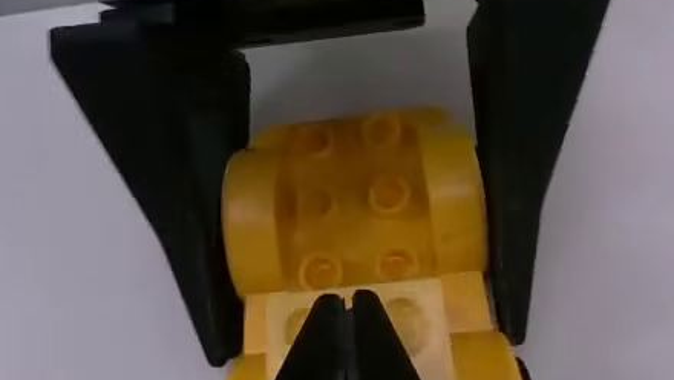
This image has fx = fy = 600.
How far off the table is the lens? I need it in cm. 14.3 cm
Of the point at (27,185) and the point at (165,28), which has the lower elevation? the point at (27,185)
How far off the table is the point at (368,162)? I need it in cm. 2.9 cm
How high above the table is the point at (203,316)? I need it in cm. 1.9 cm
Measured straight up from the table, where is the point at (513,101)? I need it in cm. 5.5 cm
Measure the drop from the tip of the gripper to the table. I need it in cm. 4.6 cm
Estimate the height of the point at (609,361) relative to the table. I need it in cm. 0.0 cm
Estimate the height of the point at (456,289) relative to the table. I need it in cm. 2.6 cm
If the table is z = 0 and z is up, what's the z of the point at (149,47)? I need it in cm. 6.6 cm
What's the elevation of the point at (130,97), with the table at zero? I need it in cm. 5.9 cm
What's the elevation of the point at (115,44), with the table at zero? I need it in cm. 6.7 cm
